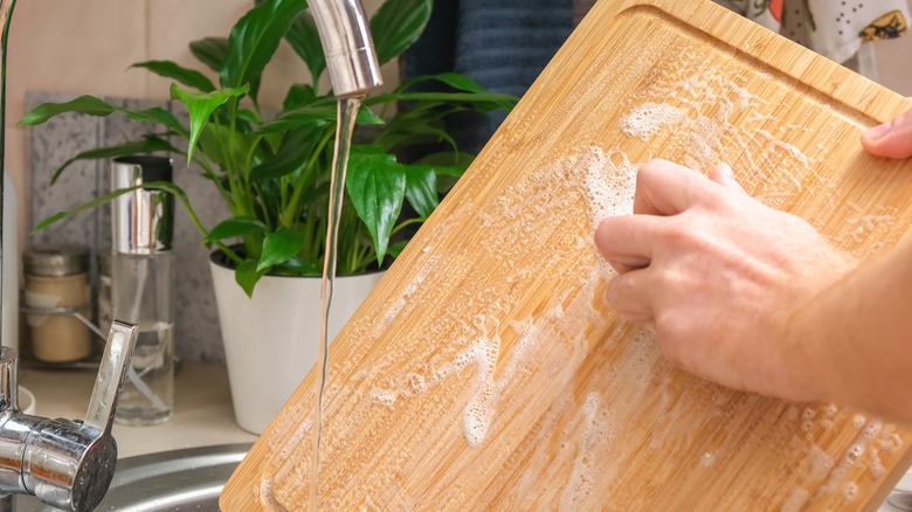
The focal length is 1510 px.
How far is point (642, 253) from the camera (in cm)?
80.6
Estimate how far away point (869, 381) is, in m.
0.701
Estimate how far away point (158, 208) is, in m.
1.058
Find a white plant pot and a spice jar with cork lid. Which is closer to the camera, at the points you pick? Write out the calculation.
White plant pot: pixel (277, 336), depth ≈ 103.4 cm
Spice jar with cork lid: pixel (57, 303), depth ≈ 114.0 cm
Compare the depths: 103.4 < 114.0
Closer to the camera: white plant pot
